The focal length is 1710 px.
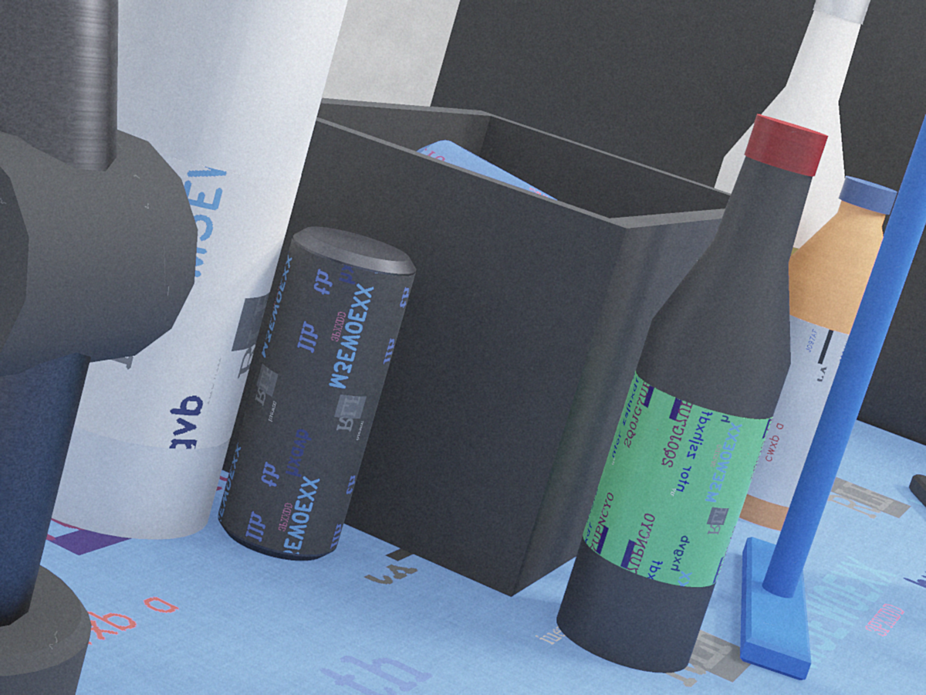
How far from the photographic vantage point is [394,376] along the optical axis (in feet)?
2.497

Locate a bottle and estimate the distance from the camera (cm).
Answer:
[694, 422], 68.7 cm

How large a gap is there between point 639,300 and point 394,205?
0.388ft

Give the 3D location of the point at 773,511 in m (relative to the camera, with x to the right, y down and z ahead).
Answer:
(0.177, 0.093, 0.973)

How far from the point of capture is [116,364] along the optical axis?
67.2 centimetres

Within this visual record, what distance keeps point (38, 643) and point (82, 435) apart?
0.187 meters

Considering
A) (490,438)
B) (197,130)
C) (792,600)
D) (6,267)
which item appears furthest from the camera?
(792,600)

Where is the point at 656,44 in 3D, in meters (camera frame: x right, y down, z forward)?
(0.158, -0.247, 1.395)

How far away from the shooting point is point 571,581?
730mm

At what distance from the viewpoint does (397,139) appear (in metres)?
0.932

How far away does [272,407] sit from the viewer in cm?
70.2

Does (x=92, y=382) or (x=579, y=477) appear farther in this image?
(x=579, y=477)

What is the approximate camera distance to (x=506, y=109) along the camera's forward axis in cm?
145.4

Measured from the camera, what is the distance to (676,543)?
0.698m

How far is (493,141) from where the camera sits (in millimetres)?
1040

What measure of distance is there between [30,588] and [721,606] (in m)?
0.401

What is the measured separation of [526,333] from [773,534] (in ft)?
0.971

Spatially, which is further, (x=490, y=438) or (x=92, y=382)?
(x=490, y=438)
